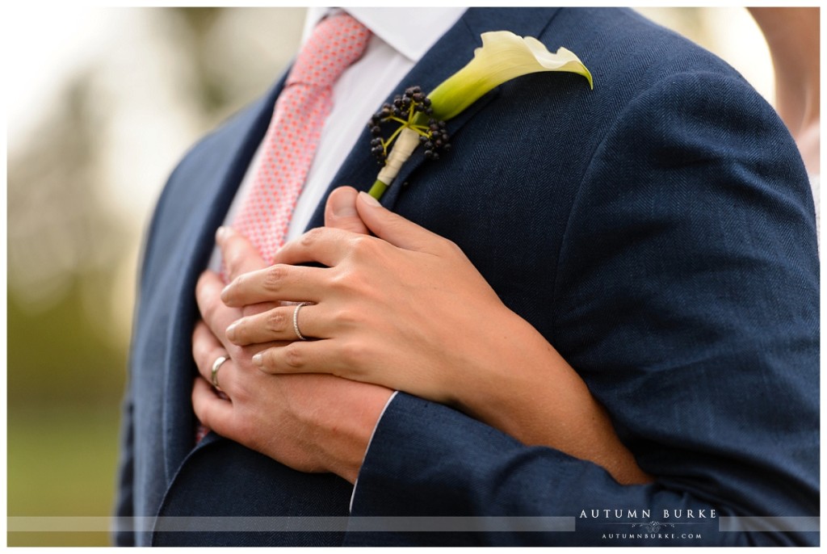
[request] Does the white ribbon wrap on stem at (399, 154) stretch wider than 30 mm?
A: Yes B: No
[reply] B: No
[request] Tell me the distance from the viewpoint to the navy blue suit jacket at (584, 266).
A: 144 mm B: 314 mm C: 687 mm D: 66 mm
[reply] C: 687 mm
[request] Would the navy blue suit jacket at (584, 266) make it through a 800 mm-wide passage?
A: No B: Yes
[reply] B: Yes
[request] how big is the white ribbon wrap on stem at (399, 154) lengthwise
A: 28 mm B: 66 mm C: 19 mm D: 43 mm
[reply] D: 43 mm
[request] Let me know the depth of the white shirt cuff at (369, 447).
A: 1327 mm B: 4879 mm C: 692 mm D: 2544 mm
[reply] C: 692 mm
